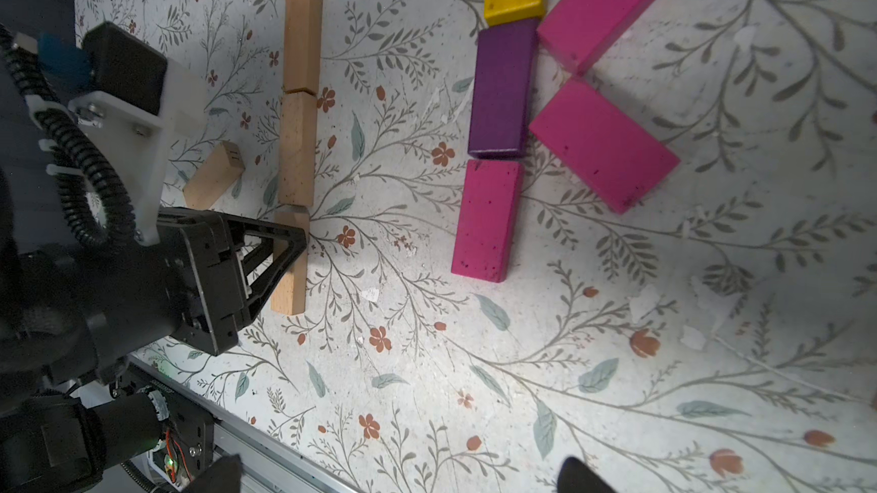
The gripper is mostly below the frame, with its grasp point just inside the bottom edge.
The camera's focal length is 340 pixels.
### how far is the magenta block near x=492, y=180 in front of gripper along the direction its pointing
12.3 cm.

### sideways + vertical offset from gripper axis to the magenta block near x=492, y=180
4.7 cm right and 5.2 cm up.

### How do I reposition the tool tip sideways and up or down so it's aimed at the purple block near x=509, y=41?
5.3 cm right and 11.3 cm up.

### How far is the fingertip position from the yellow block near x=512, y=7?
20.4 cm.

### Camera distance of the purple block near x=509, y=41?
17.3 cm.

